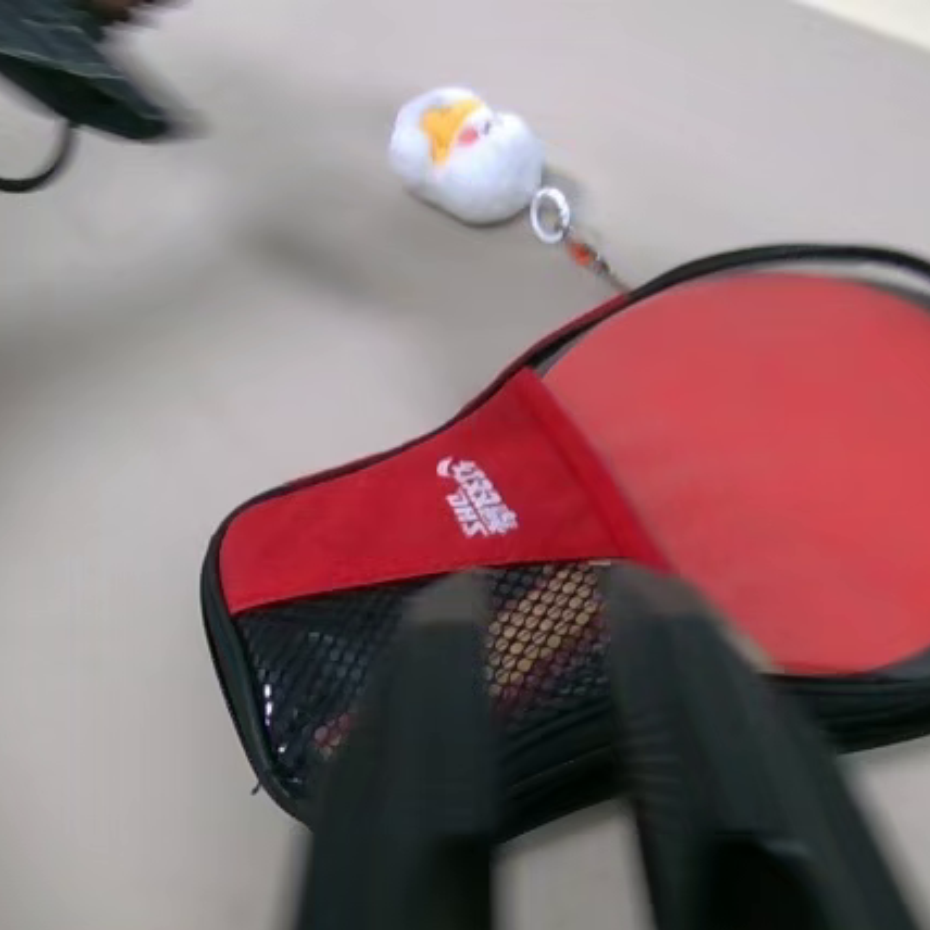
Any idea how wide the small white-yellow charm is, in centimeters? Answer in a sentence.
The small white-yellow charm is approximately 4.5 cm in width.

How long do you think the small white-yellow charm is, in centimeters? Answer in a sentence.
Lengthwise, the small white-yellow charm comes in at around 6.5 cm.

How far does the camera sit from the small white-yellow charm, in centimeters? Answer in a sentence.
Looking through the camera, the small white-yellow charm is about 34.1 cm away.

